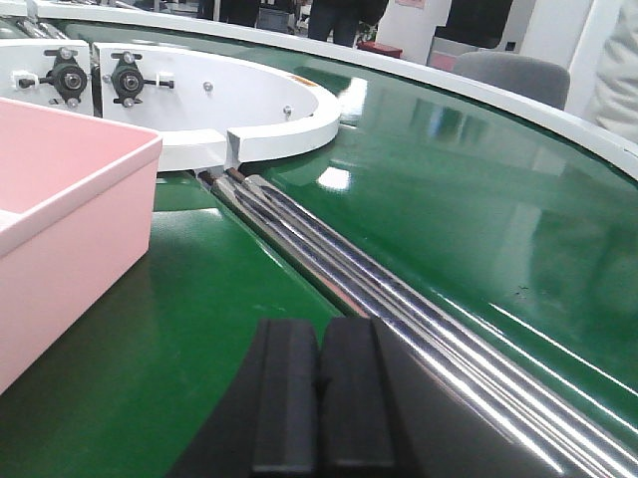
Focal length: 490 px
which is deeper the point at <586, 144> or the point at <26, 410>
(A) the point at <26, 410> (B) the point at <586, 144>
Answer: B
Tell me which of the pink bin at <60, 229> and the point at <359, 195> is more distant from the lens.
(A) the pink bin at <60, 229> (B) the point at <359, 195>
Answer: B
What's the as-the-crow-flies distance from the point at <359, 195> to the pink bin at <60, 229>?
(A) 133 cm (B) 39 cm (C) 72 cm
Answer: B
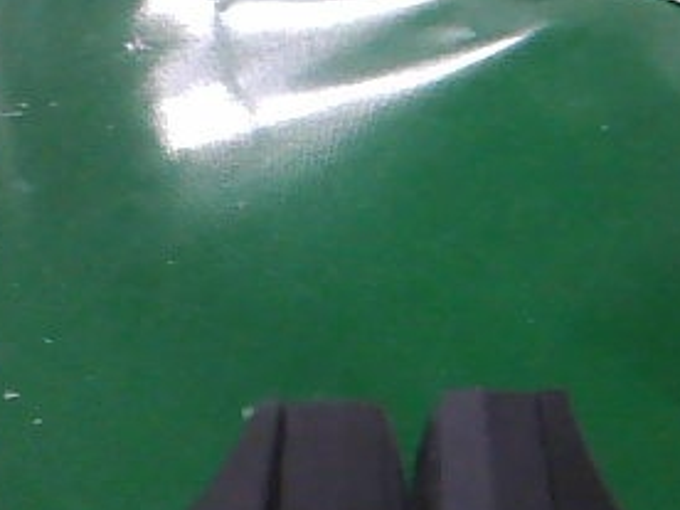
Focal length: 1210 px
which is deeper the point at <476, 454> or the point at <67, 328>
(A) the point at <67, 328> (B) the point at <476, 454>
Answer: A
What's the as-the-crow-flies distance from the point at <173, 186> to the point at <67, 328>?
(A) 30 cm (B) 16 cm (C) 4 cm (D) 8 cm
Answer: D
